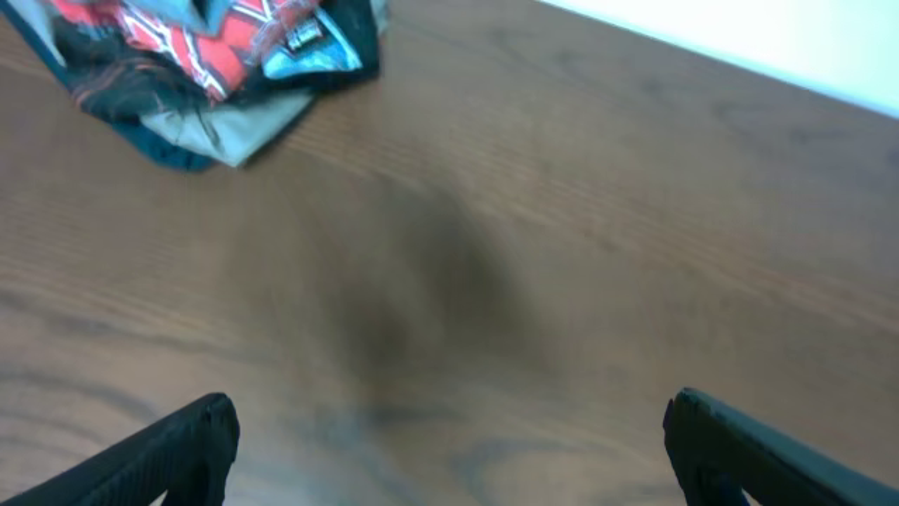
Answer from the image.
For alignment with the cloth at (176, 160), the direction of travel is left.
The depth of the cloth at (176, 160) is 37.6 cm.
